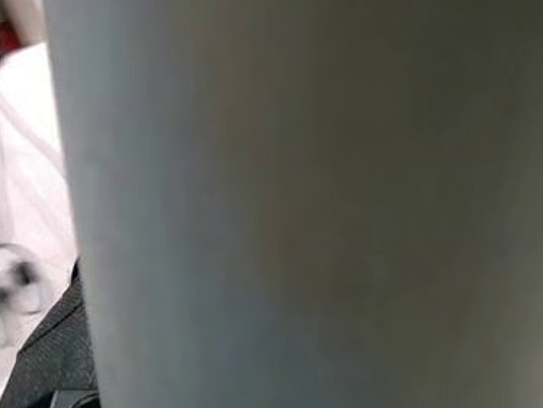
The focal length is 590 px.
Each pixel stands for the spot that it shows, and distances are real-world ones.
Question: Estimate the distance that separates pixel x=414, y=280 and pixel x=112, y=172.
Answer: 2.8 cm

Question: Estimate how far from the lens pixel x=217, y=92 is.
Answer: 4.6 cm

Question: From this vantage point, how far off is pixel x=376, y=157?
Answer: 4.7 cm

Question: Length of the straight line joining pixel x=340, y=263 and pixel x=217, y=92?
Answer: 1.7 cm

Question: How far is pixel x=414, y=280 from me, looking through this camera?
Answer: 5.0 cm

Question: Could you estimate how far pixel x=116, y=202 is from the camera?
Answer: 5.3 cm

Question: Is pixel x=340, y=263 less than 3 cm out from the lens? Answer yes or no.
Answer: no

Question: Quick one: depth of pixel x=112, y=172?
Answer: 5.2 cm

